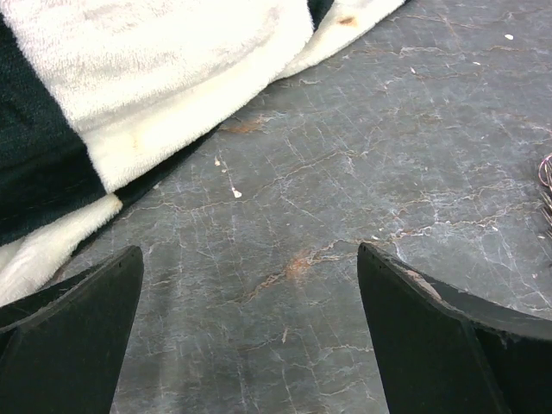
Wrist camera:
Input: What's the distance to point x=544, y=245 from the camera position? Give it in meters. Format: JSON
Output: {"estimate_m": 0.237}
Input: Depth estimate for point x=209, y=248, please. Give it in meters. Format: JSON
Output: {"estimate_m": 0.203}
Input: Ranking point x=293, y=156 and point x=121, y=27 by distance from the camera, which comes out farther? Format: JSON
Output: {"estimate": "point x=293, y=156"}
Input: Determine whether point x=12, y=193 or point x=190, y=218 is closer to the camera. Format: JSON
Output: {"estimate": "point x=12, y=193"}
Input: Depth reading at point x=272, y=372? Give it in meters. Format: JSON
Output: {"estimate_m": 0.179}
Input: I'd like to know the distance between point x=293, y=156 and point x=544, y=245. Give it in meters. Format: JSON
Output: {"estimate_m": 0.164}
